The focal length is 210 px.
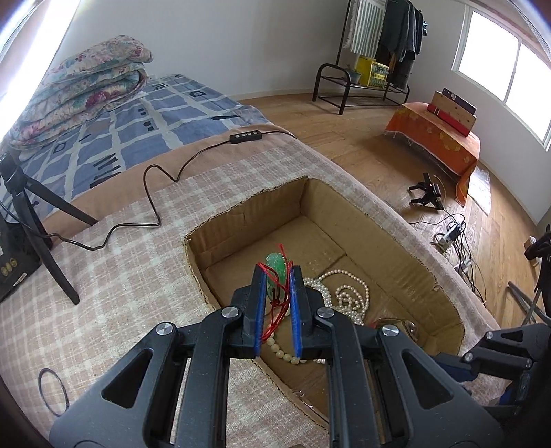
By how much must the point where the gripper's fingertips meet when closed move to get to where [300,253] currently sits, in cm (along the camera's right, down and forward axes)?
(2.8, 0.7, 11.0)

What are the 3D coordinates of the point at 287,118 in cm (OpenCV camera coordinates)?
(7.3, -65.1, 129.7)

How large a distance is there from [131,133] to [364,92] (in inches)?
97.31

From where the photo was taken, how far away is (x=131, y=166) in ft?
1.159

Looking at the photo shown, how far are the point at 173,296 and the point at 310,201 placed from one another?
0.196 m

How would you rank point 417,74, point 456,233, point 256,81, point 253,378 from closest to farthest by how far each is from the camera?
1. point 253,378
2. point 456,233
3. point 256,81
4. point 417,74

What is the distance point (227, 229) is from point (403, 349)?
18.4 cm

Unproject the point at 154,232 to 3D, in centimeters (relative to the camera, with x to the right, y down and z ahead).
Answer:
(-16.0, 2.0, 24.4)

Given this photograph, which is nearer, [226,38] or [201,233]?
[201,233]

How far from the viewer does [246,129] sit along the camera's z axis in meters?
0.444

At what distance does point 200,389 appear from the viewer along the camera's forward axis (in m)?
0.041

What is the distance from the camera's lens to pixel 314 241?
9.97 inches

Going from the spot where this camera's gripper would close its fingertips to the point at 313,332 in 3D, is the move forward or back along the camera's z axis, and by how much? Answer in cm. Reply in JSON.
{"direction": "back", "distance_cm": 5.9}

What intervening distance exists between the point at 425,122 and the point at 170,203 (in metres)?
1.501

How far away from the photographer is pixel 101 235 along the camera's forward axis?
0.225m

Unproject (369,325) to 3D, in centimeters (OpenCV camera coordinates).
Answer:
(9.6, 11.2, 18.4)

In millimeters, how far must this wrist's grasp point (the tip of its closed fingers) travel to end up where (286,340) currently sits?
93

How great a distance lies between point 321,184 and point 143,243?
233 millimetres

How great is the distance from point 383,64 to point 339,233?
2291mm

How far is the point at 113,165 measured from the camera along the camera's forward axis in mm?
354

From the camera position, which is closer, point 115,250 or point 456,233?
point 115,250

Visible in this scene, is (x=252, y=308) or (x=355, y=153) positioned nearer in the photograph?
(x=252, y=308)

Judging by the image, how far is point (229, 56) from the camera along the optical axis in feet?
3.797

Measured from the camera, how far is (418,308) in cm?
18.7

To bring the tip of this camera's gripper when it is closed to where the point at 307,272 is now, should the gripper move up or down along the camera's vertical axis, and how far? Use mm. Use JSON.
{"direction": "down", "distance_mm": 26}

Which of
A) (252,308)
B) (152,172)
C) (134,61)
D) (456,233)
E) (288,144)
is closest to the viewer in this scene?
(252,308)

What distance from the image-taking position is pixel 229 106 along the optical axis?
0.589m
